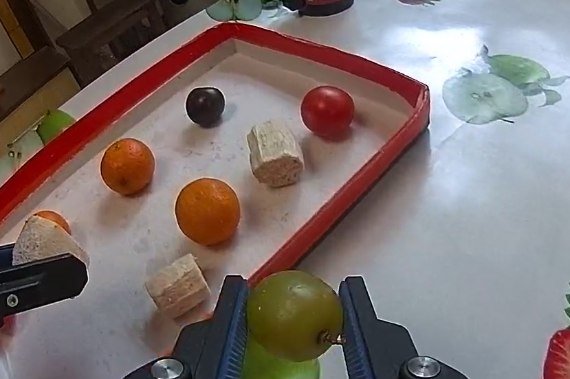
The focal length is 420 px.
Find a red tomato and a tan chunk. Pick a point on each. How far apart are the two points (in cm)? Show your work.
Red tomato: pixel (326, 108), depth ≈ 24.7 cm
Tan chunk: pixel (277, 163), depth ≈ 22.8 cm
Gap across the image ≈ 4.4 cm
Depth gap = 24.7 - 22.8 = 1.9 cm
Distance = sqrt(gap across the image^2 + depth gap^2) = sqrt(4.4^2 + 1.9^2) = 4.8 cm
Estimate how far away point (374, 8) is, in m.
0.375
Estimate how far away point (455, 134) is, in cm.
24.5
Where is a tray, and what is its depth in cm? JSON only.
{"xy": [78, 347], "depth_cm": 19.9}
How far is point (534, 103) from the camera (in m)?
0.247
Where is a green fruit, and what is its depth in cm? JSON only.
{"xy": [296, 315], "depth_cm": 10.9}
